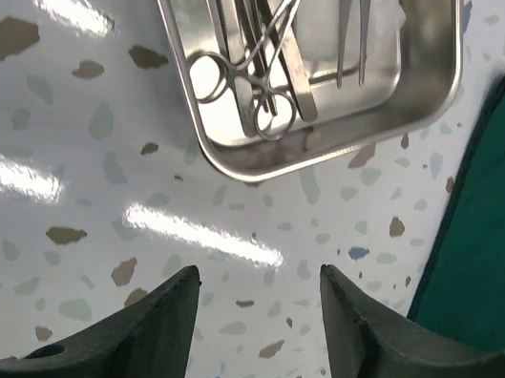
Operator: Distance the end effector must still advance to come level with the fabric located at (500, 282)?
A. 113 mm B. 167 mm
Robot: A
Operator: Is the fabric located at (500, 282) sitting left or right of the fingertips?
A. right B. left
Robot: A
